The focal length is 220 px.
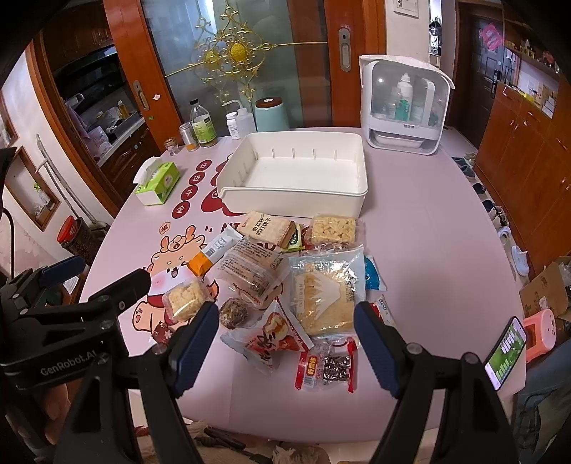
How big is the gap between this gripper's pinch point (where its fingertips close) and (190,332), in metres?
0.06

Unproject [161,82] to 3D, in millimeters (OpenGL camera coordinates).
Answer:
(-474, 621, -549)

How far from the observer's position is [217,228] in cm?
48.0

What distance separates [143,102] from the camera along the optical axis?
0.63m

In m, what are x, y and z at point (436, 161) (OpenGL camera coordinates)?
(0.485, 0.273, -0.543)

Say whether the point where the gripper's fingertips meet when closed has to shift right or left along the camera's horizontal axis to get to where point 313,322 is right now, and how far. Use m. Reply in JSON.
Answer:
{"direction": "right", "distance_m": 0.040}

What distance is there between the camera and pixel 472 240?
37.2 cm

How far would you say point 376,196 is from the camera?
1.565 ft

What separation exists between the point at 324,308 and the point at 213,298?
0.660ft

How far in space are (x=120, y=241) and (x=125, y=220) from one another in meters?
0.09

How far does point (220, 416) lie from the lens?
25.9 centimetres

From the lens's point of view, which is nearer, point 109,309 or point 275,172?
point 109,309

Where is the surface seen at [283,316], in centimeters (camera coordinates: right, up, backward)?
(-0.4, -10.3, -30.5)

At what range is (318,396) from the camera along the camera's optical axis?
0.880ft

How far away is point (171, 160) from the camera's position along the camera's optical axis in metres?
0.73

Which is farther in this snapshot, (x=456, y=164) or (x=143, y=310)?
(x=456, y=164)

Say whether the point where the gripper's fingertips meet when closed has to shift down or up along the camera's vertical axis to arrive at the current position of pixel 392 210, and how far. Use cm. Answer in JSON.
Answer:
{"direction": "up", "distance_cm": 11.7}

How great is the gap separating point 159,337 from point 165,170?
1.573 feet

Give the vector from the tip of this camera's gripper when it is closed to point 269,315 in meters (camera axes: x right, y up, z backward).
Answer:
(-0.025, -0.064, -0.172)

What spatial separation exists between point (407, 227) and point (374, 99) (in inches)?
14.35

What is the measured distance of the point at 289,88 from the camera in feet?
2.08

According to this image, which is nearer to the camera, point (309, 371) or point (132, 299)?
point (132, 299)

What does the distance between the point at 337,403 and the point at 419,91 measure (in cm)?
75.8

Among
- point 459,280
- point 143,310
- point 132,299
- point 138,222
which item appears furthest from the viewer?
point 138,222

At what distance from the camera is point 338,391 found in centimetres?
26.8

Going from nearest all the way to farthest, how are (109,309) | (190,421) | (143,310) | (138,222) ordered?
(109,309)
(190,421)
(143,310)
(138,222)

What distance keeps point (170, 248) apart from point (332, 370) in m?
0.43
